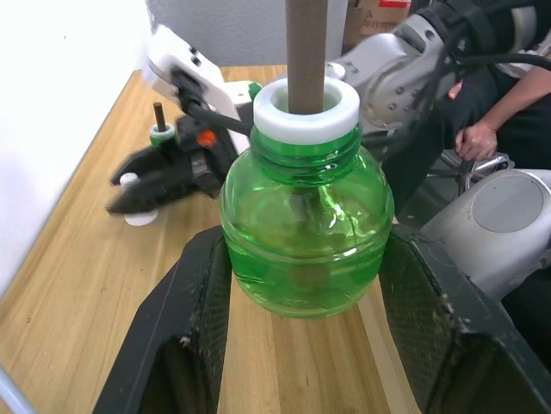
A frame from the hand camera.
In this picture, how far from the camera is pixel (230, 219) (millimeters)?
approx. 79 millimeters
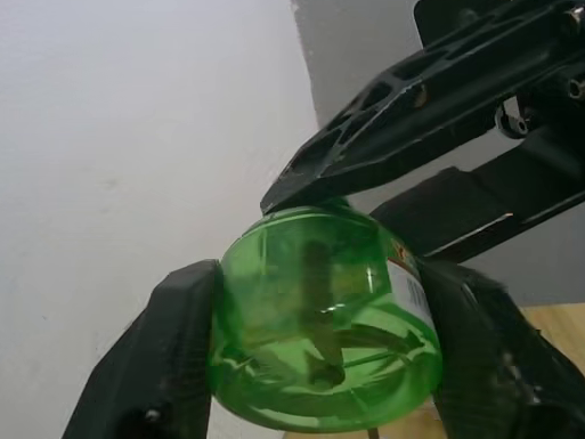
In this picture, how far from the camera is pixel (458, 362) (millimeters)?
approx. 74 millimeters
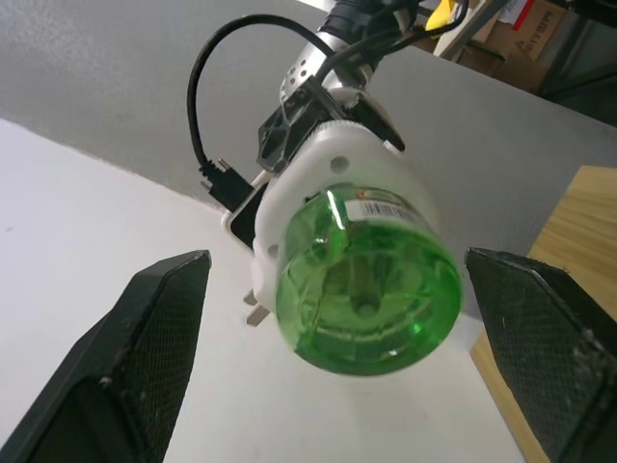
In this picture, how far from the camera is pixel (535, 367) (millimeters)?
approx. 73 millimeters
